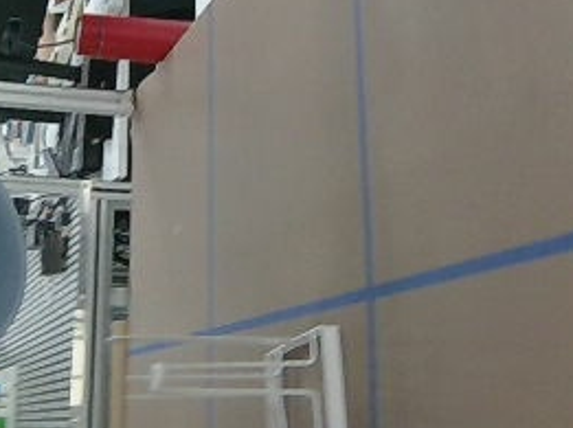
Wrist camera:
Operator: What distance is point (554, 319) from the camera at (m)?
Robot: about 0.598m
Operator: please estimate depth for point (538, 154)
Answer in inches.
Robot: about 24.4in
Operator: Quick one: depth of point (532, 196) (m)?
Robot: about 0.624m
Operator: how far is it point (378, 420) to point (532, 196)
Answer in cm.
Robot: about 24.2cm
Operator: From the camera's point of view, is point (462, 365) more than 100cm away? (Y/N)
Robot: N
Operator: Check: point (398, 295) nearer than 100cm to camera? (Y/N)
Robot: Y
